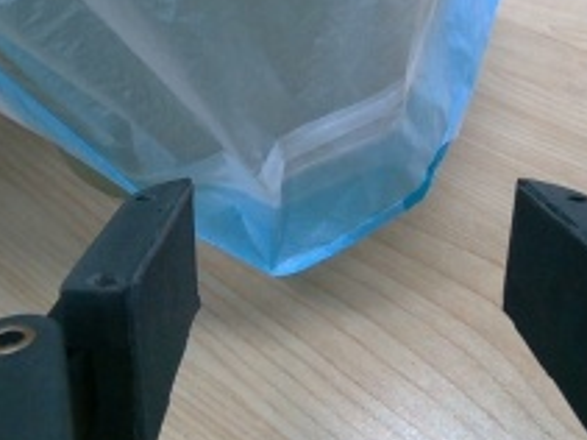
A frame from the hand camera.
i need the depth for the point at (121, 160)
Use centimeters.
Estimated at 16.3cm.
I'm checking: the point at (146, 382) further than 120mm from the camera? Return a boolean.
False
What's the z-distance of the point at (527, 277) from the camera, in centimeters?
The point at (527, 277) sits about 9.7cm away.
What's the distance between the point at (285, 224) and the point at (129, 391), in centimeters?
It's about 9.9cm.
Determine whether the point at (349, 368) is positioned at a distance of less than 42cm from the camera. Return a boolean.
True
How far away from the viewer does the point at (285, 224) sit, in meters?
Roughly 0.168m from the viewpoint.
